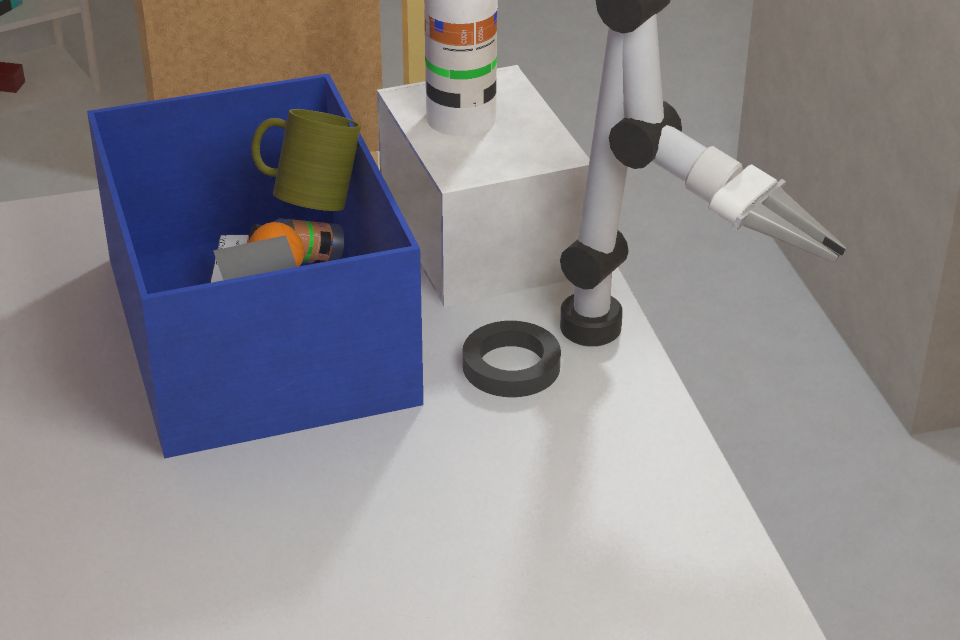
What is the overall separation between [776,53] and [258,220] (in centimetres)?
150.3

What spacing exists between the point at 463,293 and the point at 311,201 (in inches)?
9.39

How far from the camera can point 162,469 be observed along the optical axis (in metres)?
1.945

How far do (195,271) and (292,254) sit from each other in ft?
1.015

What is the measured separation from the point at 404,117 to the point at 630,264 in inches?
54.77

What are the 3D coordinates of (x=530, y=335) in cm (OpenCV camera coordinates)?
(6.0, 1.8, 210.1)

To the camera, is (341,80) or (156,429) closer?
(156,429)

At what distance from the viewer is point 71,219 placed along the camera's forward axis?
91.92 inches

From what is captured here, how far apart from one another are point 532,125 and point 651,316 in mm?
1254

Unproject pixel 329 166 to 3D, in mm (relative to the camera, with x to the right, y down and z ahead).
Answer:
(-175, -178, 2053)

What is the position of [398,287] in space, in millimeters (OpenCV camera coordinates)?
(-89, -35, 1922)

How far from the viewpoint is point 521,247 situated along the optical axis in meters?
2.171

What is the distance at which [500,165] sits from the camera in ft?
6.997

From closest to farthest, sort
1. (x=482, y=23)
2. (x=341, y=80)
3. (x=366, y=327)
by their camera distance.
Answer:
(x=366, y=327) → (x=482, y=23) → (x=341, y=80)

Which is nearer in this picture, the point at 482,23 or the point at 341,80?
the point at 482,23

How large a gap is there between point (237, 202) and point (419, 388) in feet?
1.358

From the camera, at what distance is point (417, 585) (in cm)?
180.5

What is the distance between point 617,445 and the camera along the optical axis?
6.490ft

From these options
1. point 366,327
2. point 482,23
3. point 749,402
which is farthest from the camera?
point 749,402

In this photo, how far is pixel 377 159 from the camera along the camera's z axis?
7.704 ft

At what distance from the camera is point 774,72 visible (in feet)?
11.407

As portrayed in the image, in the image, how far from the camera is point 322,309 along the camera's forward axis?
1.907 metres

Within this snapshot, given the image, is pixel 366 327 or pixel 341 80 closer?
pixel 366 327
